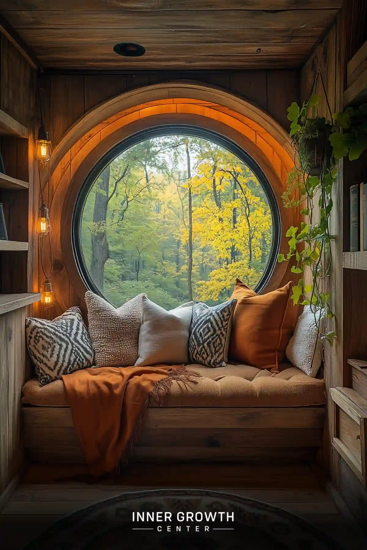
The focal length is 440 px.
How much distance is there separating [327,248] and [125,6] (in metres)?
1.66

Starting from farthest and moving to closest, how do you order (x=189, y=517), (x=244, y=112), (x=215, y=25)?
(x=244, y=112)
(x=215, y=25)
(x=189, y=517)

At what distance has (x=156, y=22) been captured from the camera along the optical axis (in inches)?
95.3

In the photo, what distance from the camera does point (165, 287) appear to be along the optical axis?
148 inches

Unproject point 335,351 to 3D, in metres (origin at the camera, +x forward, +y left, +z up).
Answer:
(2.41, -0.83, -0.42)

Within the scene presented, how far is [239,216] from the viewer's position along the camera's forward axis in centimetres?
364

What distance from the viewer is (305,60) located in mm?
2930

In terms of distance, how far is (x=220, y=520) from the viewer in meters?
2.03

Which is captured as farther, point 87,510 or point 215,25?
point 215,25

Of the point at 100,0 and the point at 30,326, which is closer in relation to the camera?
the point at 100,0

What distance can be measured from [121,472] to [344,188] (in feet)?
6.48

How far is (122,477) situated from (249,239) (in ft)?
6.58

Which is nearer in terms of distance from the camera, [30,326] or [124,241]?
[30,326]

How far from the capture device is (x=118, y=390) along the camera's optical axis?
256cm

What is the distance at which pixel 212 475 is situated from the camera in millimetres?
2502

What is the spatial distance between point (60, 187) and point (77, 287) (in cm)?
75

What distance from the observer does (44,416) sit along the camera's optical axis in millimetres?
2582

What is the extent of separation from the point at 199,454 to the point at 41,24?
2588mm

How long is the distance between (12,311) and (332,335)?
1.79 metres

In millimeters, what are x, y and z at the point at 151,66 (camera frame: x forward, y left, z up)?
(3002, 216, 1410)

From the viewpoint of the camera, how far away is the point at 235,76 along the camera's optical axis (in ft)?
10.1

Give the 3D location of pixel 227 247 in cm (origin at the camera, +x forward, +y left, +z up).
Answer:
(369, -37, 23)

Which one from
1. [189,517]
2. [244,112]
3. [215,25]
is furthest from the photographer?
[244,112]
